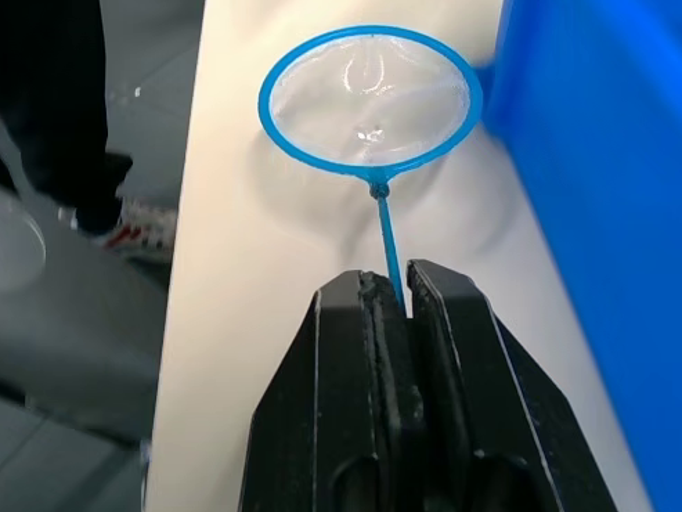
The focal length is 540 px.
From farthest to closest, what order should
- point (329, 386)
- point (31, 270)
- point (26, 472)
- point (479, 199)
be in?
point (26, 472), point (31, 270), point (479, 199), point (329, 386)

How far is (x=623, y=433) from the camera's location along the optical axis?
141 millimetres

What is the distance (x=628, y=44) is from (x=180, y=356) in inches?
5.39

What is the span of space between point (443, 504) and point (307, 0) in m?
0.28

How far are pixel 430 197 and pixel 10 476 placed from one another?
0.90 m

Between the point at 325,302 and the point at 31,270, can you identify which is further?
the point at 31,270

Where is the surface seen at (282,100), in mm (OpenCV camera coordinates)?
(-20, -53, 184)

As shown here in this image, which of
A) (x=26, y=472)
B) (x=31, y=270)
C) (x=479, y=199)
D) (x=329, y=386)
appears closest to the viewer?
(x=329, y=386)

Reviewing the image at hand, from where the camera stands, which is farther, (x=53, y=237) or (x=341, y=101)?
(x=53, y=237)

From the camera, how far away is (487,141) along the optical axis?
0.21m

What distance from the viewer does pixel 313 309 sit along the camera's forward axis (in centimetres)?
7.5

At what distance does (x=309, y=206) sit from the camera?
19.1 centimetres

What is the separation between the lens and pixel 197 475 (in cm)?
13.7

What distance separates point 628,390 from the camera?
13.8cm

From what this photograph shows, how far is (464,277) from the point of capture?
0.08 meters

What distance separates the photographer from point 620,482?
13.3 cm

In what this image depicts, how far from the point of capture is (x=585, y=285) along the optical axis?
154 millimetres

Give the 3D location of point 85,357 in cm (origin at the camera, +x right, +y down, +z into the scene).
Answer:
(-15.6, 6.2, 33.6)

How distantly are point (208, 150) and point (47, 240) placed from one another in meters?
0.17

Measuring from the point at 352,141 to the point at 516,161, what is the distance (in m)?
0.06

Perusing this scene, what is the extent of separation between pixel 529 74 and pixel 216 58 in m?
0.15

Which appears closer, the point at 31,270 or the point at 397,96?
the point at 397,96

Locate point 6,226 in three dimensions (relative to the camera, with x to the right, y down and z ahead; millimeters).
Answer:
(-183, -16, 300)
